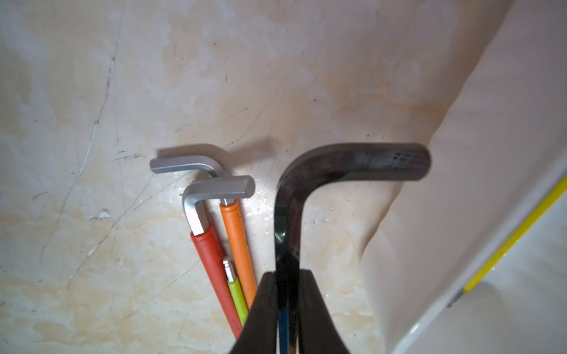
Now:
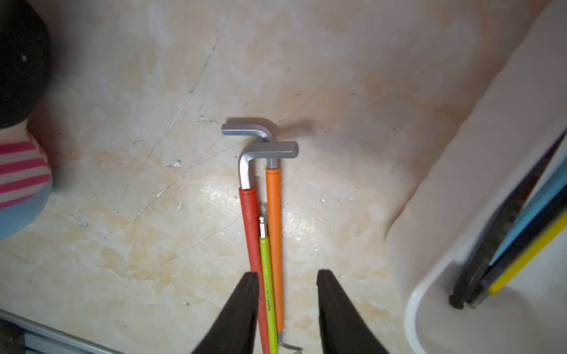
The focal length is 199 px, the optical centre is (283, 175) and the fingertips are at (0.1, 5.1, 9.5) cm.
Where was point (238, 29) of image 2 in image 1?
[144, 28]
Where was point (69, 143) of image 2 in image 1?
out of view
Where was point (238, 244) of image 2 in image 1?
[205, 287]
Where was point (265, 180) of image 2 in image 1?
[222, 217]
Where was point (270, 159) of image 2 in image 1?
[221, 198]
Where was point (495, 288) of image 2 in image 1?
[470, 286]
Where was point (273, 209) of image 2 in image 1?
[238, 248]
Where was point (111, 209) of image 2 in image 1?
[29, 279]
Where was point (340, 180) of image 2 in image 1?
[312, 201]
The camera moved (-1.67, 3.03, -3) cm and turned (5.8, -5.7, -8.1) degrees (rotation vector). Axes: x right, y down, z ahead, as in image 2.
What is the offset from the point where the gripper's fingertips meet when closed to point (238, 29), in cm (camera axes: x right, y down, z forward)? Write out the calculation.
Match in image 1: (144, 28)
Lens distortion: small
Without the rotation = (144, 28) rotated by (-5.8, 5.7, 8.1) degrees = (197, 49)
Parallax in x = 197 - 238 = -41 px
Pixels from centre = 197 - 283 = -86 px
Depth = (focal length * move right - pixels from centre * move ahead) / parallax = (199 * (-1.67) - (-86) * (-3)) / (-41) = (-332.33 - 258) / (-41) = -590.33 / (-41) = 14.4 cm
Right of the camera ≈ -3.3 cm
Down from the camera ≈ -9.9 cm
Offset = (right, down, depth) - fingertips = (-3.3, -9.9, 14.4) - (0.1, 5.1, 9.5) = (-3.4, -15.0, 4.9) cm
Between the fingers? no
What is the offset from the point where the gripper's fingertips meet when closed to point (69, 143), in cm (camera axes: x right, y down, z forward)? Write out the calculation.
Match in image 1: out of view, so can't triangulate
Estimated depth ≈ 17.0 cm
Right of the camera ≈ -18.3 cm
Down from the camera ≈ -2.5 cm
Offset = (right, down, depth) - fingertips = (-18.3, -2.5, 17.0) - (0.1, 5.1, 9.5) = (-18.4, -7.6, 7.5) cm
Between the fingers? no
